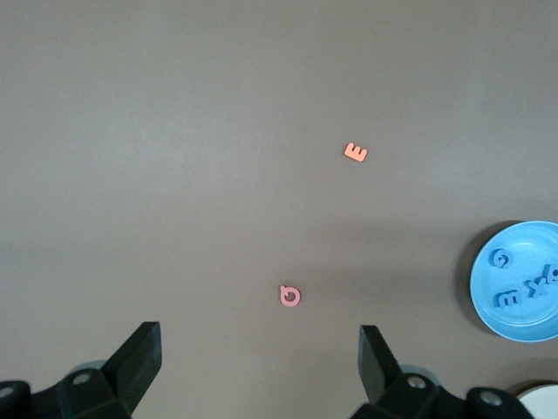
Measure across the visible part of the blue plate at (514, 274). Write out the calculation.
Real size ≈ 18.6 cm
Edges: (513, 225), (513, 340)
Apparent size = 340 - 225 = 115 px
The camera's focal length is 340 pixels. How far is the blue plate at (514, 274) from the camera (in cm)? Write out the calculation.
Distance = focal length × real size / apparent size = 340 × 18.6 / 115 = 55.0 cm
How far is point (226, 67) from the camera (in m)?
0.533
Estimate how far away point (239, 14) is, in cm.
52.6
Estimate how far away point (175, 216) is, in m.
0.555
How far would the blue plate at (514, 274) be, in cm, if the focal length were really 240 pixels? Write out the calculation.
Distance = focal length × real size / apparent size = 240 × 18.6 / 115 = 38.8 cm
